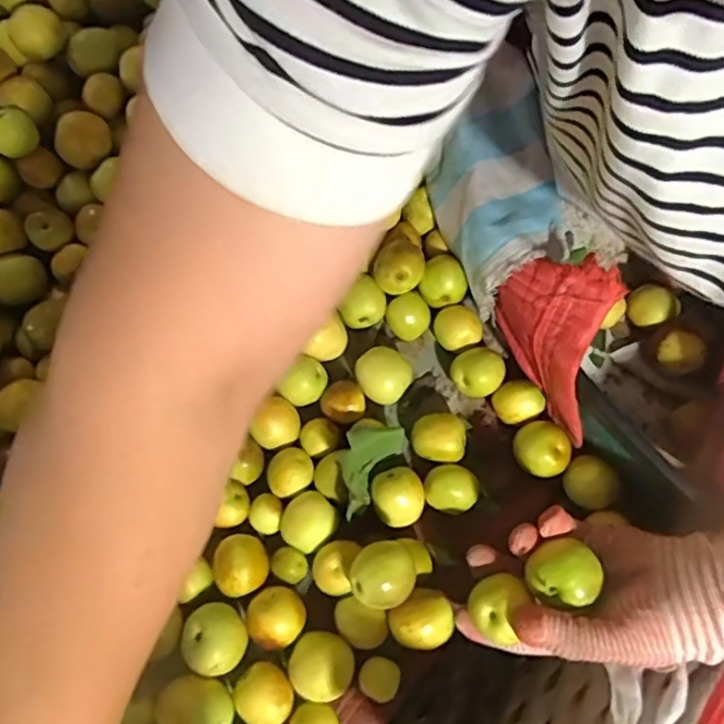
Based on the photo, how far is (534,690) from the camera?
435mm

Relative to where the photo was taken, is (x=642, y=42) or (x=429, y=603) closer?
(x=642, y=42)

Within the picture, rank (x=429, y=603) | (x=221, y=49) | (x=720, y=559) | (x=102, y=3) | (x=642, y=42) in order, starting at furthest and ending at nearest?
(x=102, y=3) → (x=429, y=603) → (x=720, y=559) → (x=642, y=42) → (x=221, y=49)

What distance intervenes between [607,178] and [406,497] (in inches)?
9.43

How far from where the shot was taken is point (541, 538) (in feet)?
1.208

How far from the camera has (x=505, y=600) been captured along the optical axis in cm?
35.5

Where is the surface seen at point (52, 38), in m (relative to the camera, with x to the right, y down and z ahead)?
(-0.224, -0.234, 0.447)

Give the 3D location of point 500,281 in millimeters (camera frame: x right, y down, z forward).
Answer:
(95, -56, 425)

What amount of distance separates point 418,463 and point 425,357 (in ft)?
0.278

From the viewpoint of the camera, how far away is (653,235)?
0.903 ft

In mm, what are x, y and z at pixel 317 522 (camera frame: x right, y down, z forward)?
(-29, 105, 405)

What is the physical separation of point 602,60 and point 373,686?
355mm

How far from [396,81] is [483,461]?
1.060 ft

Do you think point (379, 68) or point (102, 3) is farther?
point (102, 3)

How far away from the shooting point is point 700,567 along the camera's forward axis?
13.46 inches

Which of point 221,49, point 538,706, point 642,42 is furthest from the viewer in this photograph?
point 538,706

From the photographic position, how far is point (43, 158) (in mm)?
446

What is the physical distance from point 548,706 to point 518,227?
0.327 metres

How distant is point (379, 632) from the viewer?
0.386 metres

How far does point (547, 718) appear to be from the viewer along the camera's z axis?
41.1 cm

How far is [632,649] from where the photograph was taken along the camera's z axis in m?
0.328

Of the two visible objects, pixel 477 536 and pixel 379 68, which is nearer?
pixel 379 68

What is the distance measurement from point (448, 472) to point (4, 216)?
35.7 centimetres
